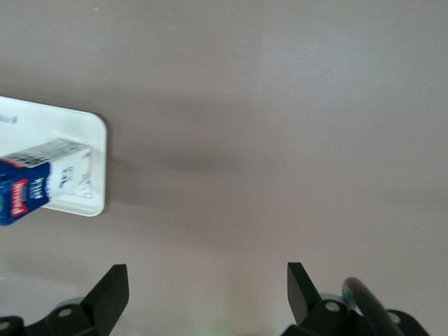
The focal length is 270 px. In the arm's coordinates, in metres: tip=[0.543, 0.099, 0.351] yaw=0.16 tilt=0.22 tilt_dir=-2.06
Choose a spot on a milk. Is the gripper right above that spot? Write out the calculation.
Milk: at (39, 188)
Going straight down, the gripper lands at: (243, 146)
Error right in the image ≈ -0.308 m
Error up in the image ≈ -0.042 m
Image right, in the arm's axes = (cos(yaw), sin(yaw)) = (cos(0.16), sin(0.16)) = (0.987, 0.159)
Image up, in the arm's axes = (-sin(yaw), cos(yaw)) = (-0.159, 0.987)
Move = error right × image right + error up × image up = -0.308 × (0.987, 0.159) + (-0.042) × (-0.159, 0.987) = (-0.297, -0.090) m
New position = tip + move = (0.543, 0.099) + (-0.297, -0.090) = (0.246, 0.009) m
Length of the move = √((-0.297)² + (-0.090)²) = 0.310 m
Lined up (within 0.02 m)? 0.310 ≥ 0.02, so no
